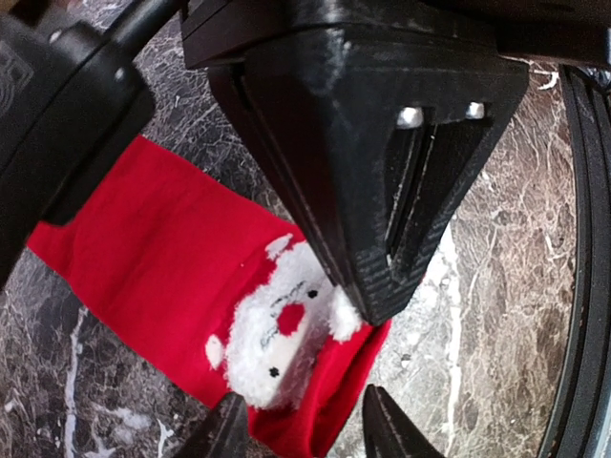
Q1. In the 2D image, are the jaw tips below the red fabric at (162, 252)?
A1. Yes.

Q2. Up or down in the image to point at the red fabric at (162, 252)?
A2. Up, in the image.

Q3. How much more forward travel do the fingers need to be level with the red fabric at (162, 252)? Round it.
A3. Roughly 0.05 meters.

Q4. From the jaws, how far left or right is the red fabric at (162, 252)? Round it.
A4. Best guess: 0.06 meters left.

